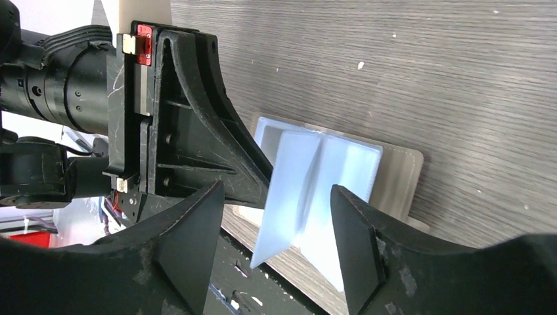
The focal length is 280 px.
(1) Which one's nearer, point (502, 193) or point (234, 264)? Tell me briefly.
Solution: That would be point (502, 193).
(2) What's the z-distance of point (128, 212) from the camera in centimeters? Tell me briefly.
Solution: I'd say 42.2 cm.
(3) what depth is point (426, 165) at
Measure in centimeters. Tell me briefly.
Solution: It's about 18.3 cm away.
